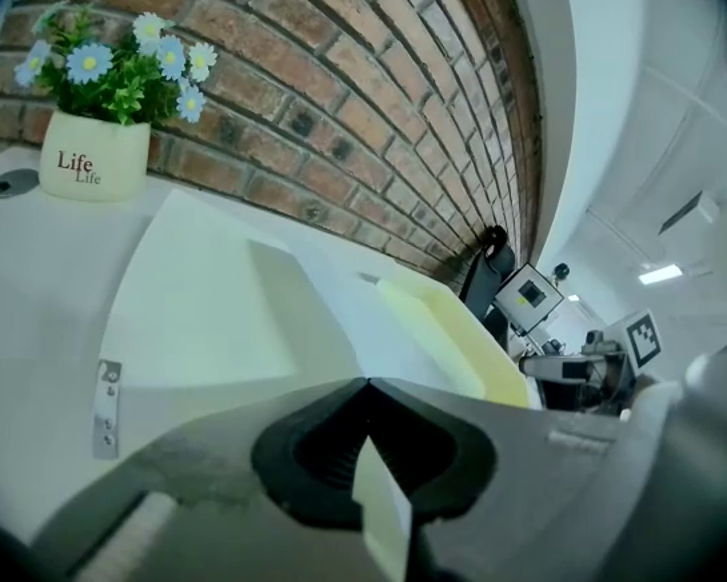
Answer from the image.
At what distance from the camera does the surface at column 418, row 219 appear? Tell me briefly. The surface at column 418, row 219 appears at a camera distance of 0.515 meters.
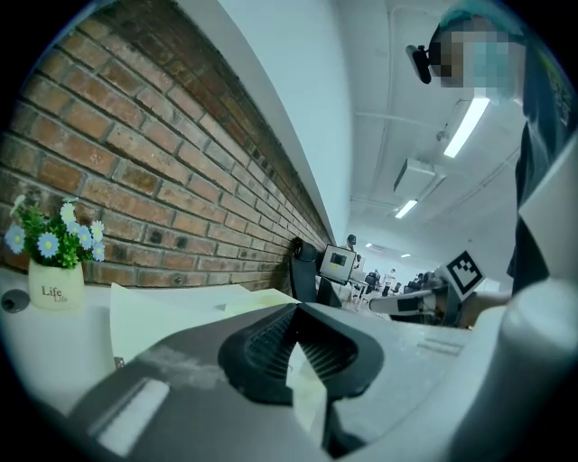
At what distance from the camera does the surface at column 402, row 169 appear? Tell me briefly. The surface at column 402, row 169 appears at a camera distance of 1.982 meters.
